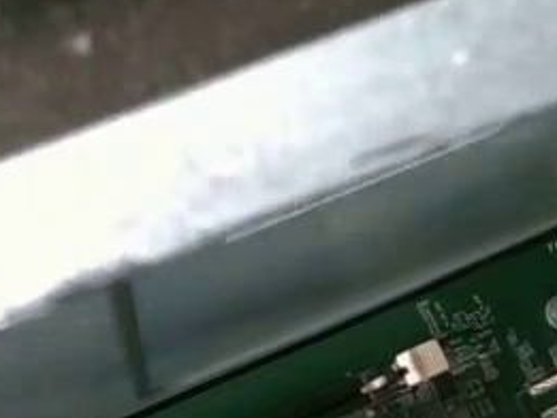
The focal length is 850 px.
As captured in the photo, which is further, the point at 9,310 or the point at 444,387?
the point at 444,387

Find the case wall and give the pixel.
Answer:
(201, 203)

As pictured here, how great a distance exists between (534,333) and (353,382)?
0.043 meters

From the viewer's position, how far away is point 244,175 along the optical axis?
29 mm

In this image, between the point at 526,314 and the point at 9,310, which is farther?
the point at 526,314

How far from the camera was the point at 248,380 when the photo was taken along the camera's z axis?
172mm

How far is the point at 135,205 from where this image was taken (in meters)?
0.028

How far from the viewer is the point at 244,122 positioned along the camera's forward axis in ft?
0.098

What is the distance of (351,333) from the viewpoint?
0.177 meters

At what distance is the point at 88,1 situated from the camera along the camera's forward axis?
0.099 ft

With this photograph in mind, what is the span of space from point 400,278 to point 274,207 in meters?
0.148

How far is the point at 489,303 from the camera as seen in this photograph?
0.187 m

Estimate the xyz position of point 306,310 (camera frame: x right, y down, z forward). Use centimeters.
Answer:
(0.5, 1.9, 15.8)

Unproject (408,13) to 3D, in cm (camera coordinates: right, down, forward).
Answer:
(0.5, -0.7, 3.2)

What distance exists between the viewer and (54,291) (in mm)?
27

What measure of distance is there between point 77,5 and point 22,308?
11 millimetres
